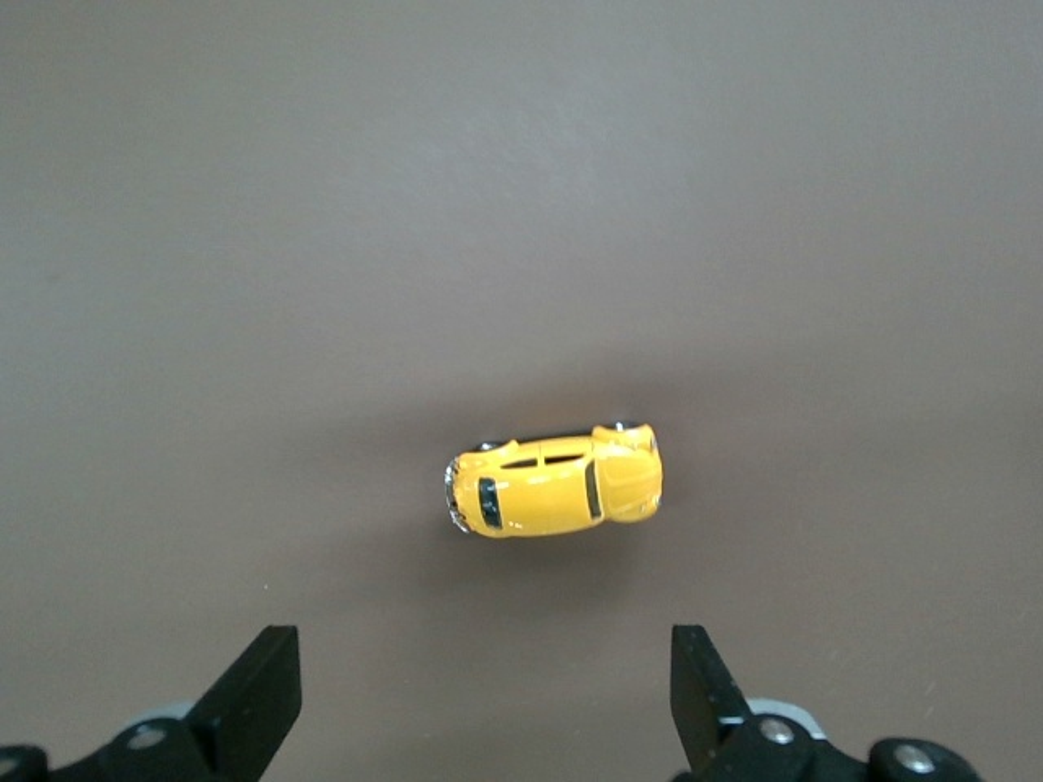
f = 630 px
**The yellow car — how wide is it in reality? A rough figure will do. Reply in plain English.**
For the yellow car, the width is 47 mm.

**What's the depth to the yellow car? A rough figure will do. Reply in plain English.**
The distance between the lens and the yellow car is 298 mm.

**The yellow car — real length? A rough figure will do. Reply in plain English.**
Lengthwise, the yellow car comes in at around 109 mm.

